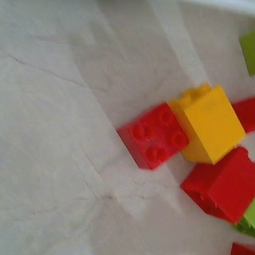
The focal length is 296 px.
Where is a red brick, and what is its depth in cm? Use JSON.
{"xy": [154, 135], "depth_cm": 17.7}
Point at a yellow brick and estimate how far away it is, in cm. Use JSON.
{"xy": [209, 122], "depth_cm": 17.9}
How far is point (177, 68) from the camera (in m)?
0.207
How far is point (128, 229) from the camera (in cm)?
19.2
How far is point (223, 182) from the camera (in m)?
0.182
